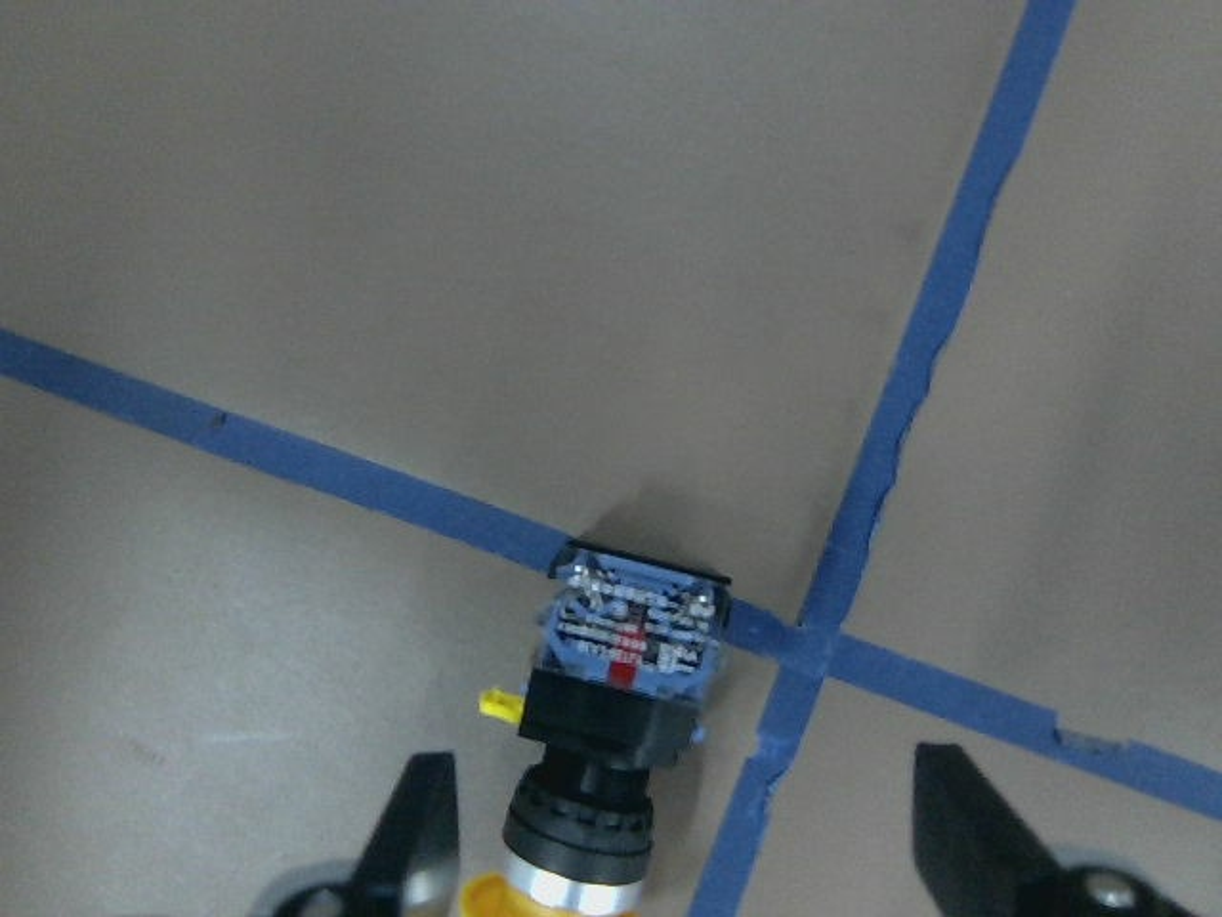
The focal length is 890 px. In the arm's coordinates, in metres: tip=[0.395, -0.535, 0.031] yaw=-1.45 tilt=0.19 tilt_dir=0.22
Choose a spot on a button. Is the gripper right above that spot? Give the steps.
Button: pixel (627, 650)
Where the gripper would land: (679, 772)
Error right in the image ≈ -0.009 m
Error up in the image ≈ 0.022 m
Image right, in the arm's axes = (cos(yaw), sin(yaw)) = (cos(-1.45), sin(-1.45)) = (0.121, -0.993)
Image up, in the arm's axes = (-sin(yaw), cos(yaw)) = (0.993, 0.121)
Move = error right × image right + error up × image up = -0.009 × (0.121, -0.993) + 0.022 × (0.993, 0.121) = (0.021, 0.012) m
Goal = tip + move = (0.395, -0.535) + (0.021, 0.012) = (0.416, -0.523) m
Distance to move = √(0.021² + 0.012²) = 0.024 m
Lined up (within 0.02 m)? 0.024 ≥ 0.02, so no
